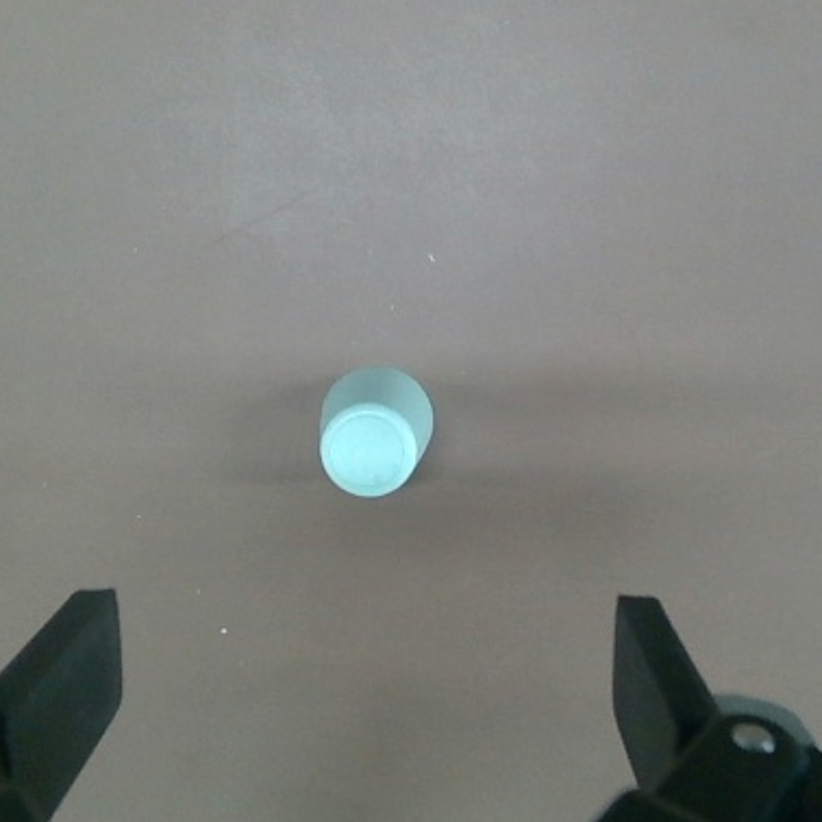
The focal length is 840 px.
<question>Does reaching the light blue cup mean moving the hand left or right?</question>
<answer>left</answer>
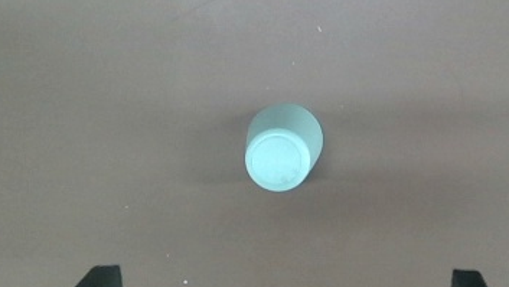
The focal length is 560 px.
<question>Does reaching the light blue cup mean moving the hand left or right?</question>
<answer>left</answer>
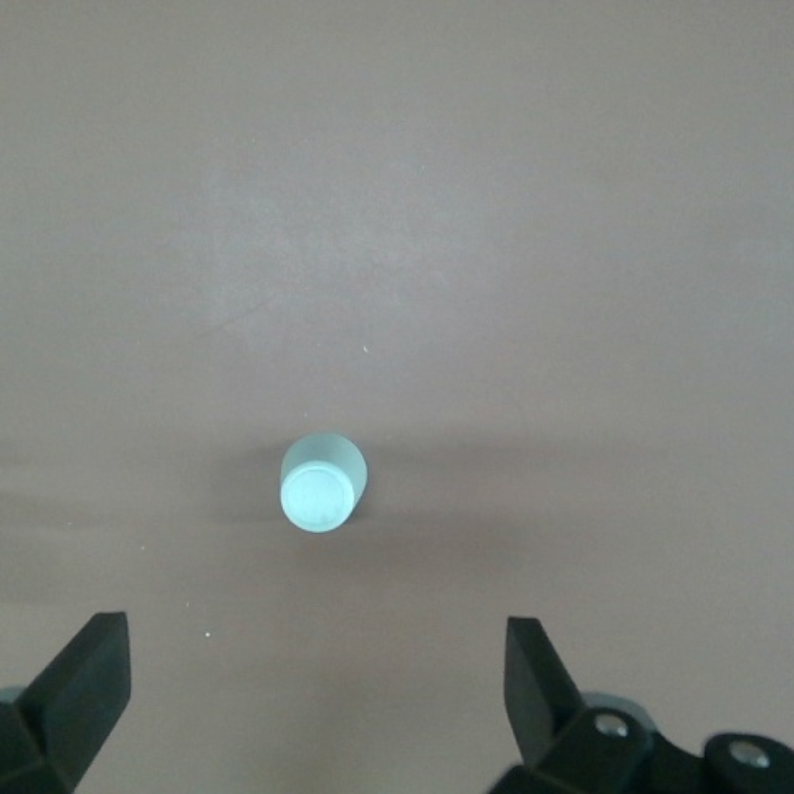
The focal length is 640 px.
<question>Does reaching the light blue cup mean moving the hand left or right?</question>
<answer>left</answer>
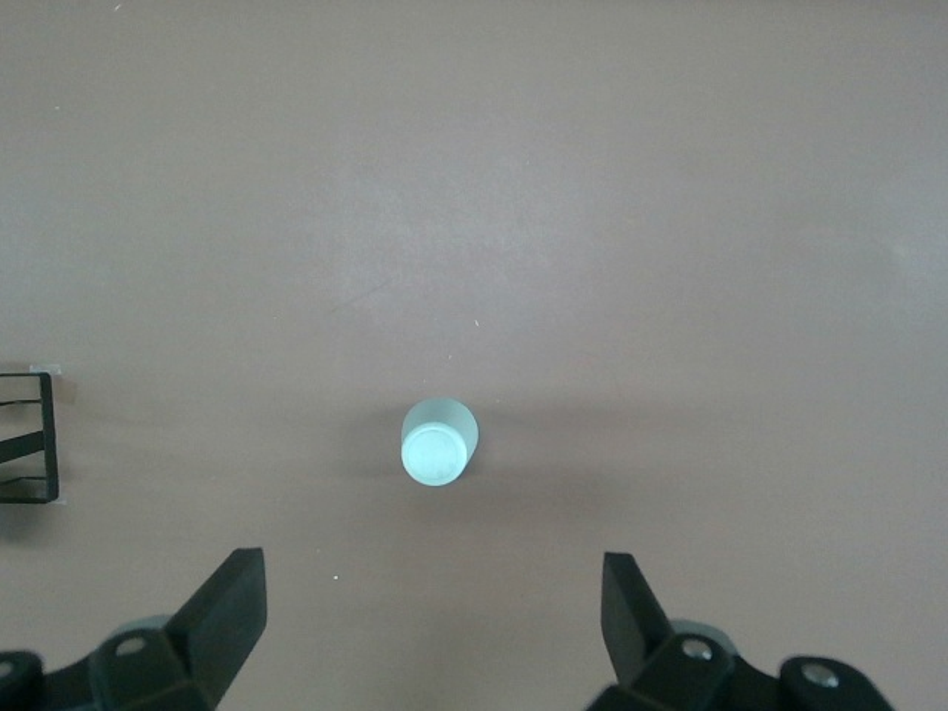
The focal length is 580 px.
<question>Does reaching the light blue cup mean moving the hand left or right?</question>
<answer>left</answer>
